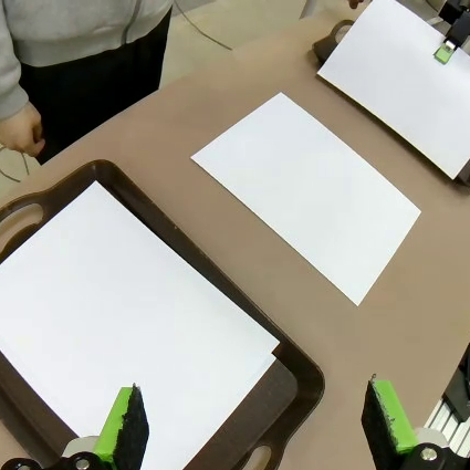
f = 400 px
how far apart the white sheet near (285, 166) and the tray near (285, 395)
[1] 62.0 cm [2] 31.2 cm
[2]
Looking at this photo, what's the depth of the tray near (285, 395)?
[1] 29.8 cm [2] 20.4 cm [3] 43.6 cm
[3]
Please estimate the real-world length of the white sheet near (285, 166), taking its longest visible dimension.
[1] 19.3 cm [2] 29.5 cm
[2]
